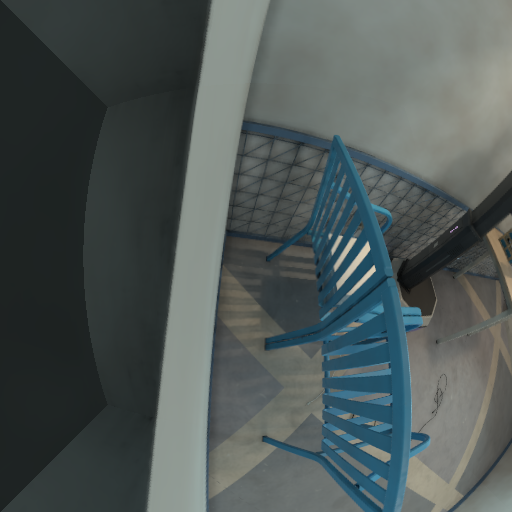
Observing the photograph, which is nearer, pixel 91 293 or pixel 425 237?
pixel 91 293

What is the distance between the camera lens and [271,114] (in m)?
0.71

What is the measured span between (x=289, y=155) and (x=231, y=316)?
0.83 metres

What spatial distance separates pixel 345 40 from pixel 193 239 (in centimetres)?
85.2

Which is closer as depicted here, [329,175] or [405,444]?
[405,444]

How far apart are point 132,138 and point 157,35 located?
0.382 ft

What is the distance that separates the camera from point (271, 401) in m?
0.93

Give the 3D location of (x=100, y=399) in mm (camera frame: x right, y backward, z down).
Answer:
(-144, -137, 133)

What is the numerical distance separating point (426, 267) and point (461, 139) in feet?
2.33

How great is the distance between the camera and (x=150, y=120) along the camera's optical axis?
191 mm

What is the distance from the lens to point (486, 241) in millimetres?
927

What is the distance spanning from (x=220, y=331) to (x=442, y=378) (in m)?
1.76

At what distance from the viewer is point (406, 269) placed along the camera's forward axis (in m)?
1.15

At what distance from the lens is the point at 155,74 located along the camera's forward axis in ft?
0.52

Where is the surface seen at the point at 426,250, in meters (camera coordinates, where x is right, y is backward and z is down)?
(1.010, -1.029, -0.033)

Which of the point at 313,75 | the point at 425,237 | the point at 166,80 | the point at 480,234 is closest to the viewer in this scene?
the point at 166,80

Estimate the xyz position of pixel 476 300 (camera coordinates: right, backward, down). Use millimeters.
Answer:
(2605, -1620, 526)

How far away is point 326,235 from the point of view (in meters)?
0.79

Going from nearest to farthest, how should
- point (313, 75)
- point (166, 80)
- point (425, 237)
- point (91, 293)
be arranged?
point (91, 293) < point (166, 80) < point (313, 75) < point (425, 237)

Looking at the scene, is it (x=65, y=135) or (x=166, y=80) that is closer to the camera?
(x=65, y=135)

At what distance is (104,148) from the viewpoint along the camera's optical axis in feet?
0.41

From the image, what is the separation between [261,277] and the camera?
1268 mm

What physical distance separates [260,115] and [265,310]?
3.105 ft
